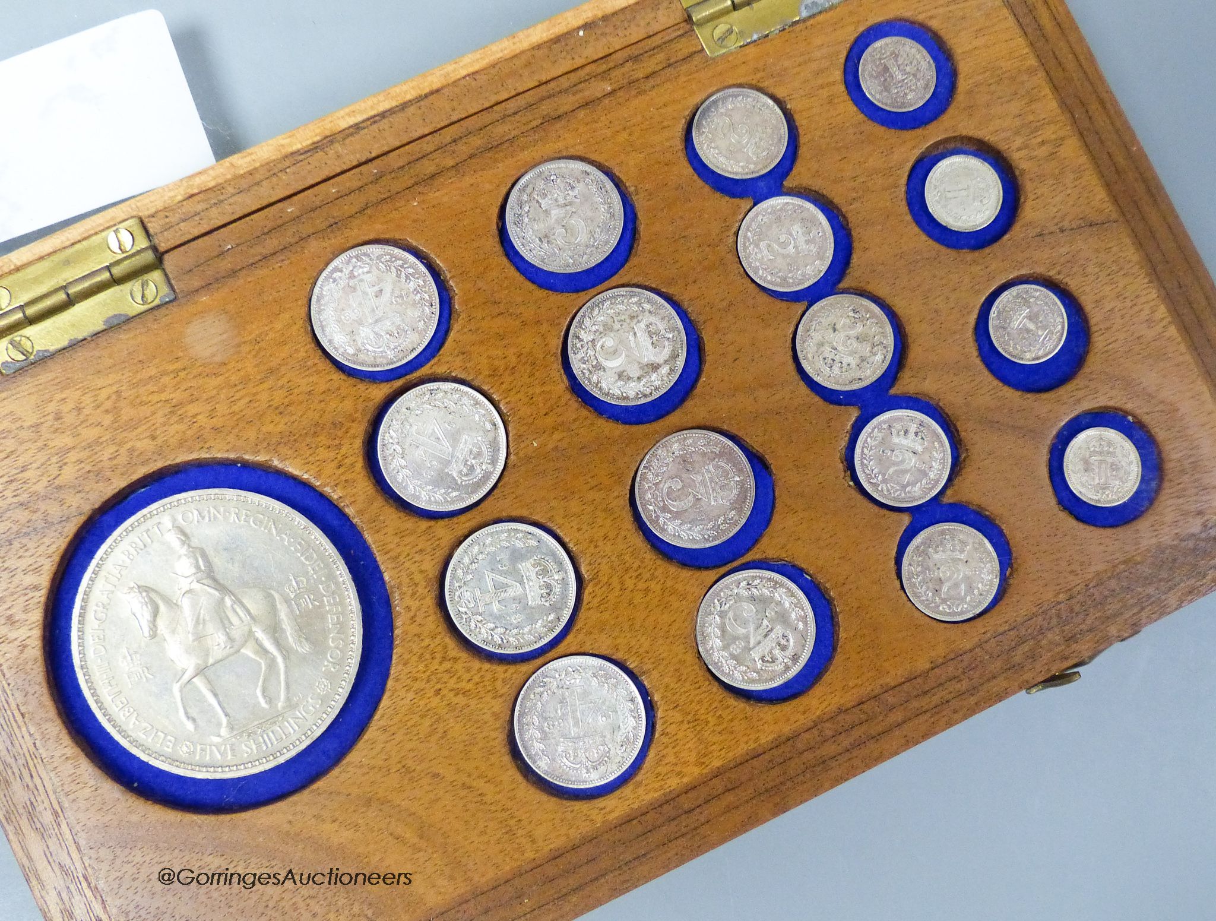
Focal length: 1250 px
Input: Let's figure out how wide the blue velvet coin recess at column 308, row 755 is.
Output: 4.6 centimeters.
Input: Hey, how wide's the coin with numeral 4 at column 510, row 588?
Output: 1.8 centimeters.
Input: For a 8 centimeters opening, is the toned silver coin at column 215, row 633 narrow enough? (Y/N)
Output: Y.
Input: i need the depth for the blue velvet coin recess at column 308, row 755
Output: 16.7 centimeters.
Input: Give the depth of the toned silver coin at column 215, row 633 relative to the camera.
Output: 16.1 centimeters.
